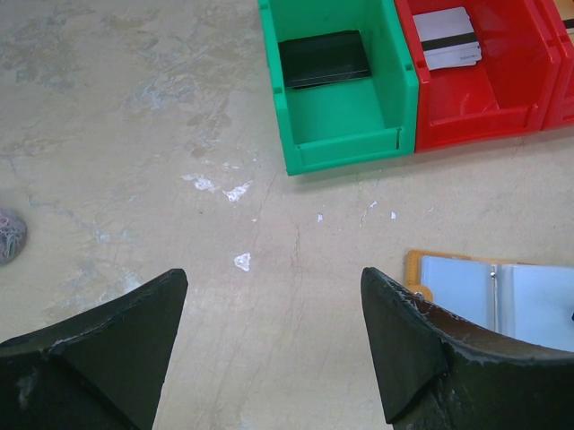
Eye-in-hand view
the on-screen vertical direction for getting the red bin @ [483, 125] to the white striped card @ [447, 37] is up
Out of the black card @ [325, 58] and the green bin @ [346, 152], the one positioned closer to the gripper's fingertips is the green bin.
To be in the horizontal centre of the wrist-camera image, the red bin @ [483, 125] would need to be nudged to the left.
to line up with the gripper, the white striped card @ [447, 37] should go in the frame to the left.
